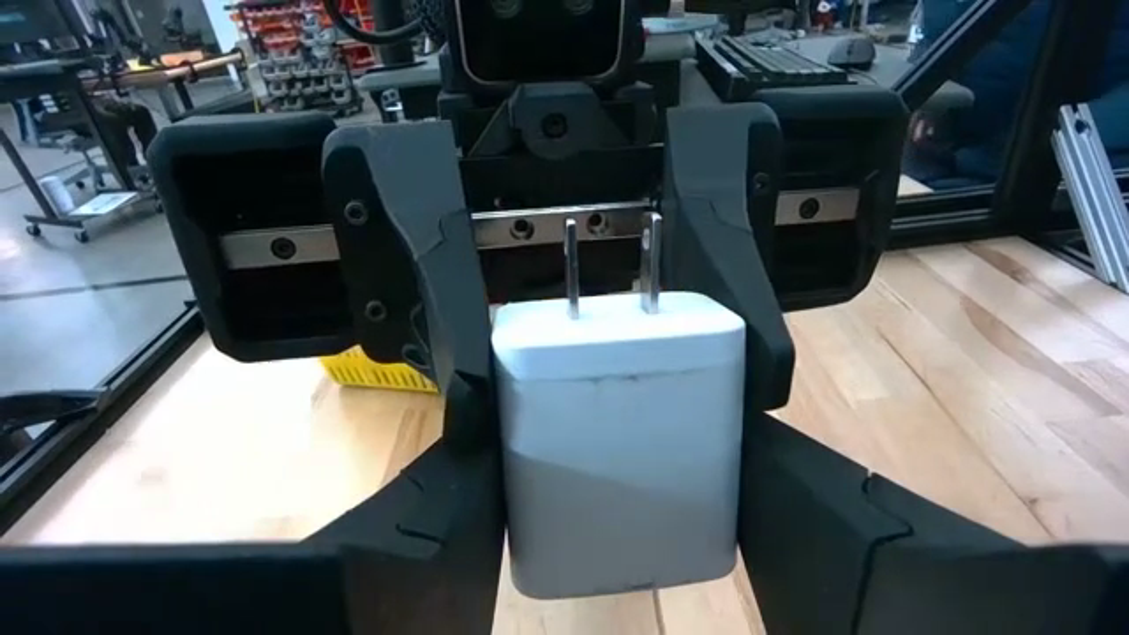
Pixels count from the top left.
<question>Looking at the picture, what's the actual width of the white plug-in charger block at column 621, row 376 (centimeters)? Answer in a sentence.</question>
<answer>The breadth of the white plug-in charger block at column 621, row 376 is about 3.5 cm.</answer>
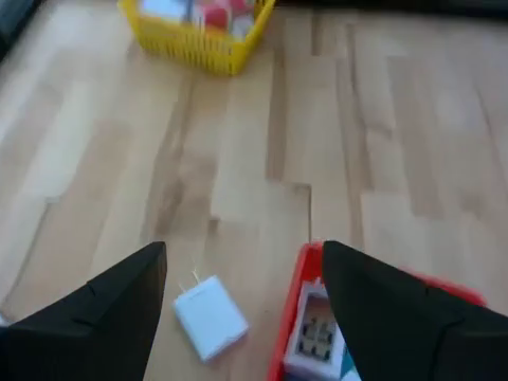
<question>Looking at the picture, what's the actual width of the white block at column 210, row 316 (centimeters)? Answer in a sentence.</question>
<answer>The breadth of the white block at column 210, row 316 is about 3.6 cm.</answer>
